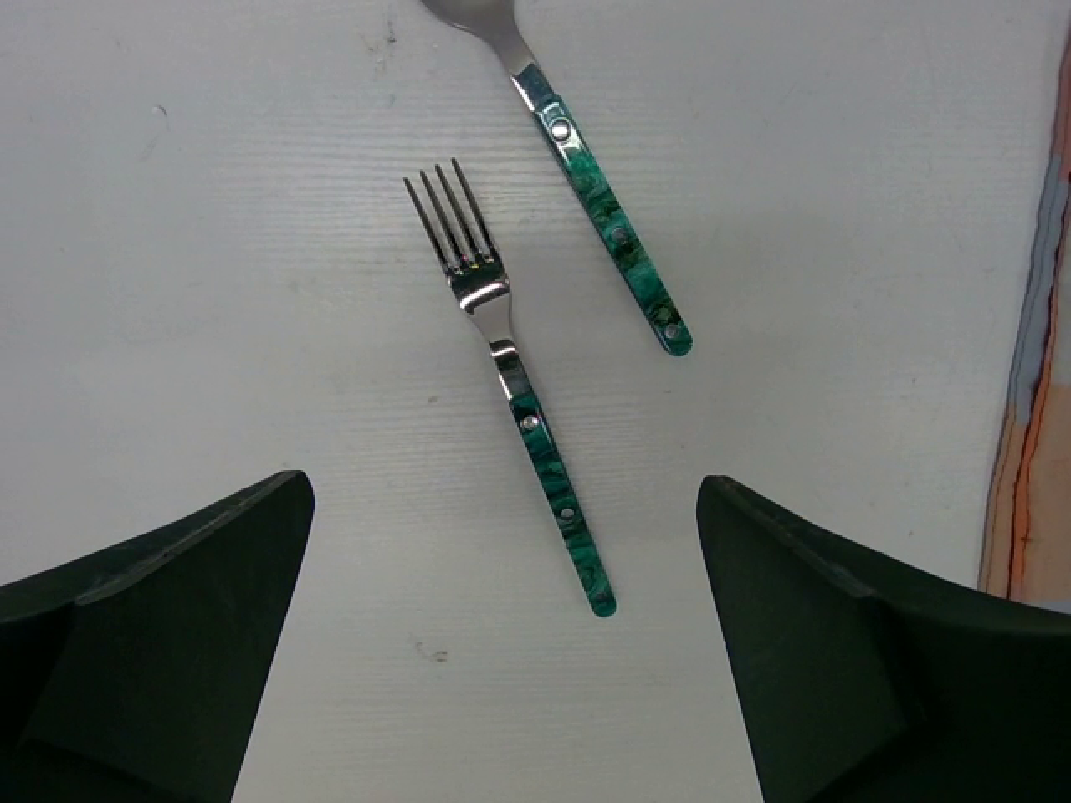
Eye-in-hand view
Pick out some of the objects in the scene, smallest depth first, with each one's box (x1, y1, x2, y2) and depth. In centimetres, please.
1. fork with green handle: [405, 161, 616, 617], 27.0 cm
2. spoon with green handle: [422, 0, 693, 356], 27.1 cm
3. orange striped cloth: [981, 45, 1071, 612], 30.2 cm

